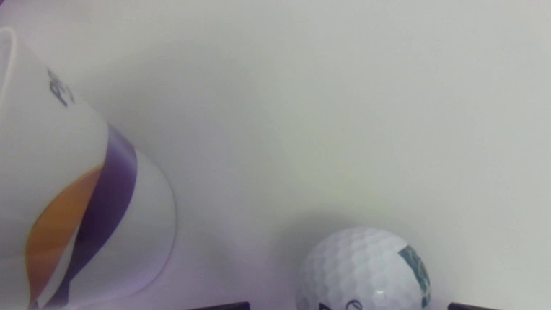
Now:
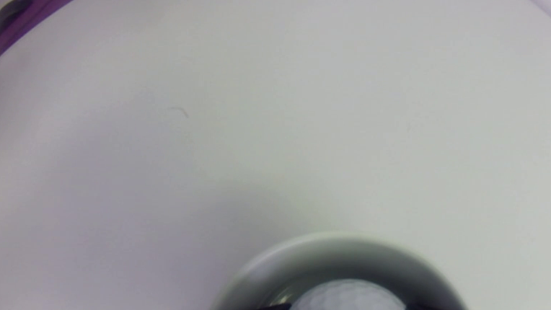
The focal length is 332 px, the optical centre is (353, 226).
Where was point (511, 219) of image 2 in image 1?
[368, 21]
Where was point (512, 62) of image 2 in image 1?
out of view
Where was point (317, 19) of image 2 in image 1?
out of view
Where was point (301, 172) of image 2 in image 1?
[109, 65]
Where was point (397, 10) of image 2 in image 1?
out of view
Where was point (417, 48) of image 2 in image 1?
out of view
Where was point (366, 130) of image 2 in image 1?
out of view
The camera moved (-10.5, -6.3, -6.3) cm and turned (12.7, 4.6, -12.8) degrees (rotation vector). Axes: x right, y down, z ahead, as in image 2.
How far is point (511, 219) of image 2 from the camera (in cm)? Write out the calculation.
Match in image 1: (368, 21)
Lens distortion: too large to triangulate
Depth ≈ 23.1 cm
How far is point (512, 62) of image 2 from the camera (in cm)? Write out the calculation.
Match in image 1: out of view, so can't triangulate
Depth ≈ 30.7 cm
